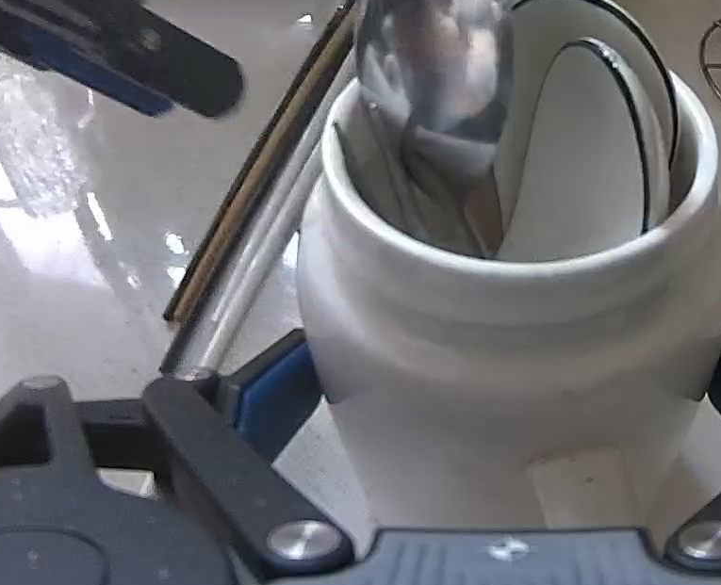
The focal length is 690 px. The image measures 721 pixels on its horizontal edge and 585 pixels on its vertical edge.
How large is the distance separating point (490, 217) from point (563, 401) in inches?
1.26

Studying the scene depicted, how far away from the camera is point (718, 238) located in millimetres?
94

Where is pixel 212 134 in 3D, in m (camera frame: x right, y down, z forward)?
(-0.074, -0.075, 0.333)

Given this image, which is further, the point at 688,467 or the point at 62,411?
the point at 688,467

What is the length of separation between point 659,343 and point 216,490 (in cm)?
6.0

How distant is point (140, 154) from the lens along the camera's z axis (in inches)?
13.01

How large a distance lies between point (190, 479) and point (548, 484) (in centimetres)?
5.0

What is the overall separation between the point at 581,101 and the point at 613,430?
0.167ft

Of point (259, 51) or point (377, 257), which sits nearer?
point (377, 257)

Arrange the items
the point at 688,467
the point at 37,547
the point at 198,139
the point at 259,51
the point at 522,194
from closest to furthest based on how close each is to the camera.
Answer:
the point at 37,547
the point at 522,194
the point at 688,467
the point at 198,139
the point at 259,51

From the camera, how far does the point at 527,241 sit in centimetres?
10.8

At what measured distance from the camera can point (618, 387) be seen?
0.09 metres

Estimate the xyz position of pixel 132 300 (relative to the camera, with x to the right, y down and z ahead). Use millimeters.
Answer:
(-92, 6, 271)

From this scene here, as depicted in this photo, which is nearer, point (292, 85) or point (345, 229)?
point (345, 229)

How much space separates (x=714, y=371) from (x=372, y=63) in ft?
0.24

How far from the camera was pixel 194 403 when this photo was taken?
0.288 ft

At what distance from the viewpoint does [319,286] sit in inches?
4.08

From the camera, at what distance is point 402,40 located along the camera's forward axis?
9.0 cm

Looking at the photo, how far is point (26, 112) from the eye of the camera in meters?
0.37

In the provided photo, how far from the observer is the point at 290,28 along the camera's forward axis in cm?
39.2

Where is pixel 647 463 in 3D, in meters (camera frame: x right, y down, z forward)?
(0.045, 0.029, 0.105)

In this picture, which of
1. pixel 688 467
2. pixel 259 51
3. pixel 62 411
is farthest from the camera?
pixel 259 51

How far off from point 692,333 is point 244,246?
0.21m
